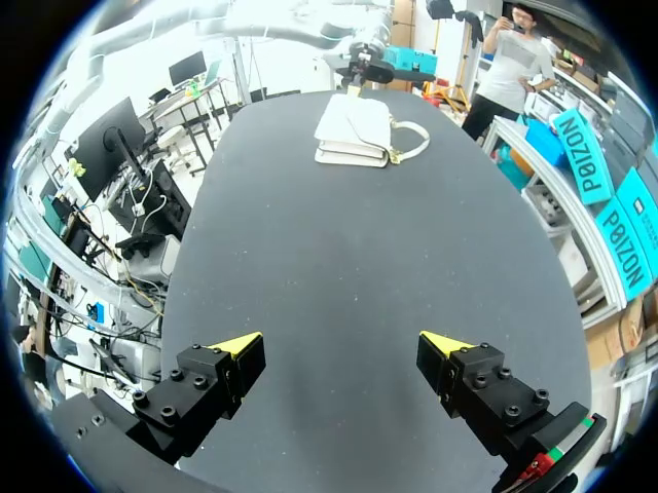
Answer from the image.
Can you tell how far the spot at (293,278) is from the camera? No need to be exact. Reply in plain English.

I'd estimate 0.26 m.

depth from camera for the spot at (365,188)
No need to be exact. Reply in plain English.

The spot at (365,188) sits about 0.34 m away.

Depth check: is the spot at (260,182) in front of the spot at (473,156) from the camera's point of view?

Yes

